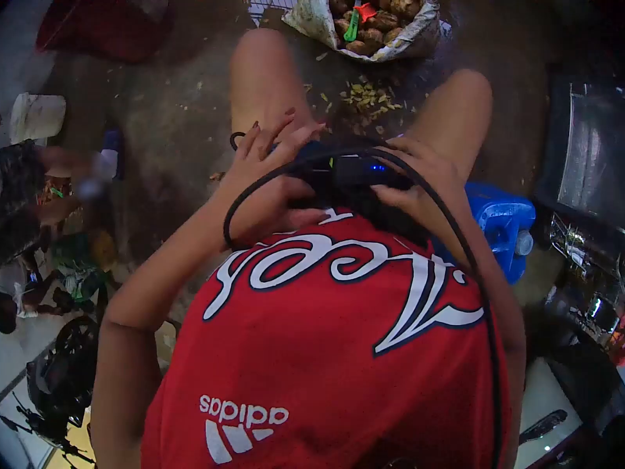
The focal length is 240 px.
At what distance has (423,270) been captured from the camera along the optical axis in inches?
6.65

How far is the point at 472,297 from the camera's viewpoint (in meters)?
0.150

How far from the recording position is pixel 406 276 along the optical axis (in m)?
0.162

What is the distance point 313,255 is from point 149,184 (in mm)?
1031

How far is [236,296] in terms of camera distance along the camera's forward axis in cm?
14.0

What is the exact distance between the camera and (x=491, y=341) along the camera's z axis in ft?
0.423

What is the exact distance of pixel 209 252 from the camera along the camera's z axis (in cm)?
22.6

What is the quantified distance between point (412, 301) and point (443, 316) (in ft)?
0.086

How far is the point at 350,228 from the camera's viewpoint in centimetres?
22.6

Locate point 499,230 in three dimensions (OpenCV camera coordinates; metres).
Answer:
(0.528, -0.011, 0.527)

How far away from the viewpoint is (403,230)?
29.2cm

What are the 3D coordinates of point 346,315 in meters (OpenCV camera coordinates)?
(0.020, 0.047, 0.135)

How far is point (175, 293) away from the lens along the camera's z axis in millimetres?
217

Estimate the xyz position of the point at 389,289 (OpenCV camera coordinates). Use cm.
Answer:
(5.2, 3.6, 15.2)

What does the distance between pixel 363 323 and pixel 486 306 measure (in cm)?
10.5
